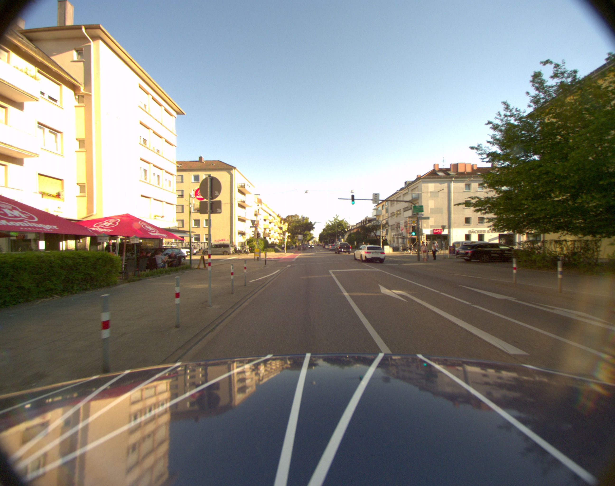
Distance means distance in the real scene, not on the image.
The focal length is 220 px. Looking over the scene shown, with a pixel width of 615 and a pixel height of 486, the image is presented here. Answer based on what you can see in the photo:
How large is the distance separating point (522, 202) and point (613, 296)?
17.0 ft

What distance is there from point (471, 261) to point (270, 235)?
54.4 m

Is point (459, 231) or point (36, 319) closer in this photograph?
point (36, 319)

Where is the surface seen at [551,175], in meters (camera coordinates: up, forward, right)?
(2.89, 8.91, 9.99)

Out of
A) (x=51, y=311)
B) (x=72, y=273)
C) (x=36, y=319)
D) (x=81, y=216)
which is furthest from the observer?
(x=81, y=216)

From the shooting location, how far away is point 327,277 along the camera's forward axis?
1062 centimetres

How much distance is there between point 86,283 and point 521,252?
19.3m

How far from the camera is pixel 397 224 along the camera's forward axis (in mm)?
40733

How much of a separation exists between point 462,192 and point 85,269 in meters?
44.7

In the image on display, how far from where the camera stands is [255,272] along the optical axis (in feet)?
42.4

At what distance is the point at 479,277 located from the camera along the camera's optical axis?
9828 mm

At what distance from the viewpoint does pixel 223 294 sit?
24.0ft

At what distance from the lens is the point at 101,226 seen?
9.79 metres

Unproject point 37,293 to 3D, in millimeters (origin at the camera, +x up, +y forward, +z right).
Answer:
(-1235, 5604, -7036)

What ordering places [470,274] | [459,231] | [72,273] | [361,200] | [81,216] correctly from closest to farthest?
1. [72,273]
2. [470,274]
3. [81,216]
4. [361,200]
5. [459,231]

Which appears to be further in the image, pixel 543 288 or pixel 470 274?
pixel 470 274

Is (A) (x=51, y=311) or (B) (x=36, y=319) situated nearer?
(B) (x=36, y=319)

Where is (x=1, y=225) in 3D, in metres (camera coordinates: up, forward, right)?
(0.53, 5.64, -8.02)

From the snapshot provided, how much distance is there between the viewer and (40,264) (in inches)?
214

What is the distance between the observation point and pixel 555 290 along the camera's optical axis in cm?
703

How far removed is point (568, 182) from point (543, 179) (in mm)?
731

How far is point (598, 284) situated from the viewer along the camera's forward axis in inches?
304

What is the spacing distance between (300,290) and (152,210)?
1644cm
